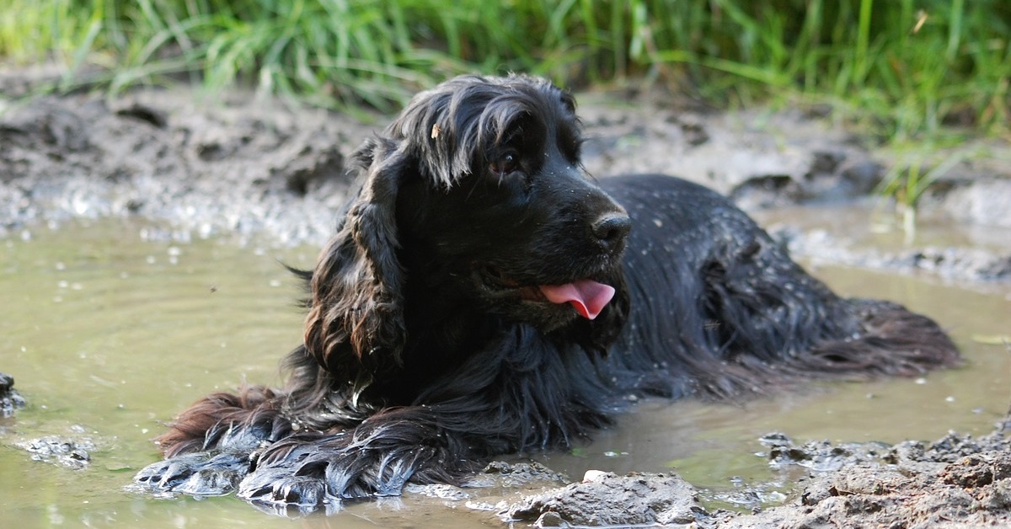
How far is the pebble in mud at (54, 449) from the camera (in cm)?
364.3
